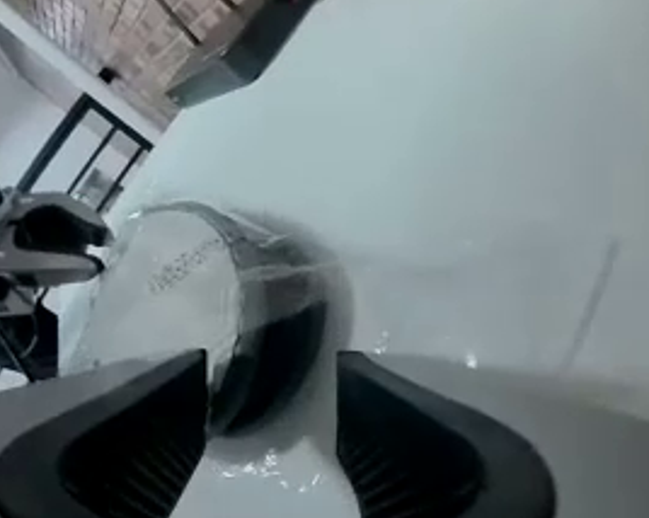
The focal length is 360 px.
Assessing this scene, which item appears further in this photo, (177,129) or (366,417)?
(177,129)

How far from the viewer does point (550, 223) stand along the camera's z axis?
0.353 feet

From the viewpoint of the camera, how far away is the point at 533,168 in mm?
118

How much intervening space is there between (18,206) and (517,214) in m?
0.385

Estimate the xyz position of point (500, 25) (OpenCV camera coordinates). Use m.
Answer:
(0.092, -0.110, 0.153)

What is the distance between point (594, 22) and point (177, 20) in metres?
0.587

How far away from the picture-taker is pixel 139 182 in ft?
1.497

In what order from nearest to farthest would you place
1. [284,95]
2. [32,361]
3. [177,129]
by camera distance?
1. [284,95]
2. [177,129]
3. [32,361]

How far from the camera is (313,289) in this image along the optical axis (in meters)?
0.160

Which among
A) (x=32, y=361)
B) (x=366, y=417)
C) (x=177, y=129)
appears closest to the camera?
(x=366, y=417)

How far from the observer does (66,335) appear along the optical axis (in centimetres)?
35.0

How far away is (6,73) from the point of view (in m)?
2.948

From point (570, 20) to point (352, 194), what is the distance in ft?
0.418

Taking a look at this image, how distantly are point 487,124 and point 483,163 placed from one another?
0.019 metres

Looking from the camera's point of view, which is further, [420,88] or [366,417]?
[420,88]

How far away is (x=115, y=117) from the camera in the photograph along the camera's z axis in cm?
153.7

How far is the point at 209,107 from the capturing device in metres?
0.410

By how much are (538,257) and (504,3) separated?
14.2 cm

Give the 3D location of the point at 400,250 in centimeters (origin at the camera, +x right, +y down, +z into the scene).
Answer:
(2.9, -0.3, 14.1)

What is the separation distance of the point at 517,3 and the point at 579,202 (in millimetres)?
121

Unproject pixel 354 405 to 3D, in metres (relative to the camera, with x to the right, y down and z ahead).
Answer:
(0.009, 0.039, 0.100)

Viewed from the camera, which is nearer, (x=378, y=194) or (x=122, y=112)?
(x=378, y=194)

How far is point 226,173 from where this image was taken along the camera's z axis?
0.277m
